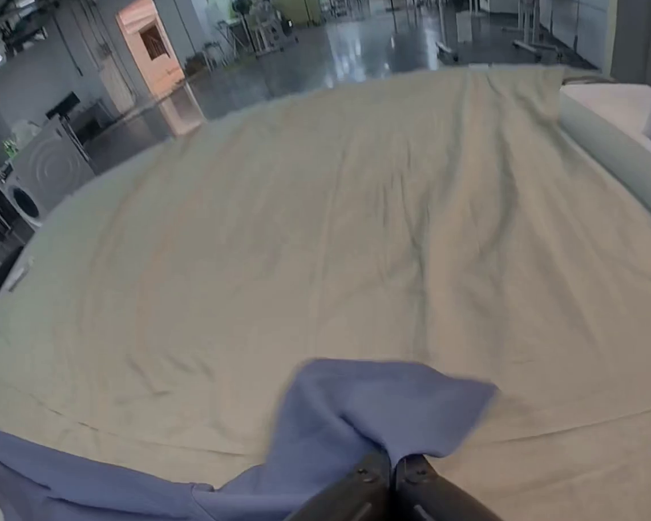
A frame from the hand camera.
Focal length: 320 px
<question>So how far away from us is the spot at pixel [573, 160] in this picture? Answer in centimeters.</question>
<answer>32.0 centimeters</answer>
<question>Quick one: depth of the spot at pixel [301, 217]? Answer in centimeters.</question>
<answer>38.3 centimeters</answer>
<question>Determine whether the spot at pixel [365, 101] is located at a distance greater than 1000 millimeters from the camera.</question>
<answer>No</answer>
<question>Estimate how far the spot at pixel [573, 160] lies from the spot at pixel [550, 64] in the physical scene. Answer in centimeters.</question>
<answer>269.3 centimeters</answer>
